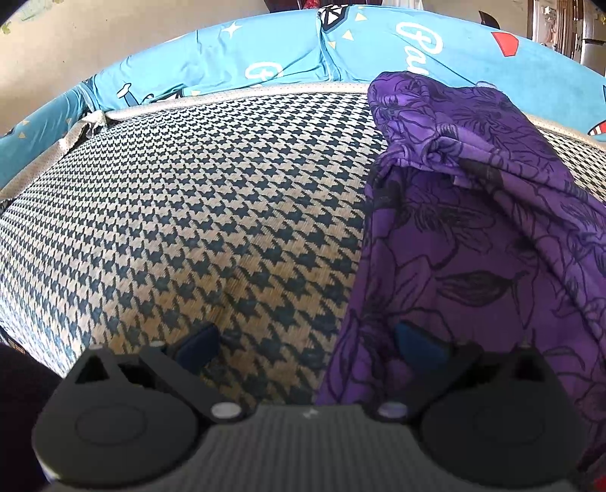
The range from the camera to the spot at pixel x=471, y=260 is 16 centimetres.
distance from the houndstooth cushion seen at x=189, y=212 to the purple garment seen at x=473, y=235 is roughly 24 centimetres
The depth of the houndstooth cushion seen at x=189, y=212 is 24 centimetres.
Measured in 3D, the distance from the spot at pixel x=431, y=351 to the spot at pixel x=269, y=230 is 15 centimetres.
